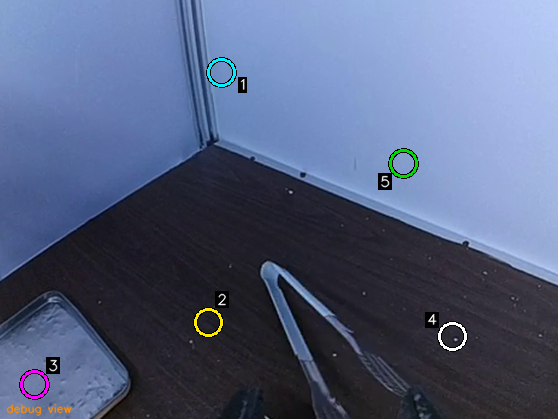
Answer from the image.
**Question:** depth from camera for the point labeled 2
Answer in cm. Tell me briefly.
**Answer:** Its depth is about 41.7 cm.

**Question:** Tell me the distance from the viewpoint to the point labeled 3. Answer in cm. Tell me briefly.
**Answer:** Approximately 35.0 cm.

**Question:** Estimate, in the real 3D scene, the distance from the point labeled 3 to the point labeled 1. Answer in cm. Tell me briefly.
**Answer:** It's about 53.3 cm.

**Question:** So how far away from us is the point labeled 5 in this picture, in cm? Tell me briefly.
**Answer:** Depth: 50.7 cm.

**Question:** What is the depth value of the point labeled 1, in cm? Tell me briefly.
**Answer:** The depth is 65.2 cm.

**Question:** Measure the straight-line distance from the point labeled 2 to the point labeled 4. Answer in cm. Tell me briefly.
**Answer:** My estimate is 25.2 cm.

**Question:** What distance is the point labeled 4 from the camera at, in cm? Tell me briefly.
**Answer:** That's 37.5 cm.

